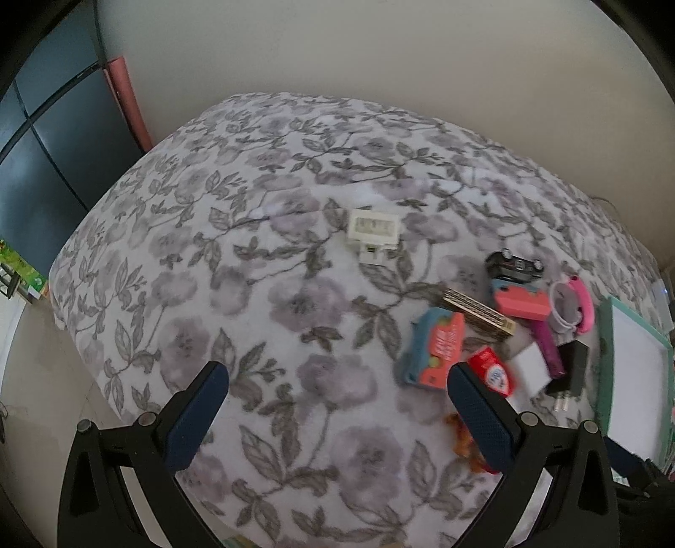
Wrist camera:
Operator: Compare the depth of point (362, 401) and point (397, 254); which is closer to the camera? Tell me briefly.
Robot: Point (362, 401), I think.
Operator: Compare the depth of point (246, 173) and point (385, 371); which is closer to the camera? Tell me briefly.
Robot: Point (385, 371), I think.
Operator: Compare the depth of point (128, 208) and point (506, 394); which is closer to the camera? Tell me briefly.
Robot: Point (506, 394), I think.
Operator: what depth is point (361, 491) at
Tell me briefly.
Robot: 16 cm or so.
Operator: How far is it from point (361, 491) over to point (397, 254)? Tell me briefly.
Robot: Around 23 cm, point to point.
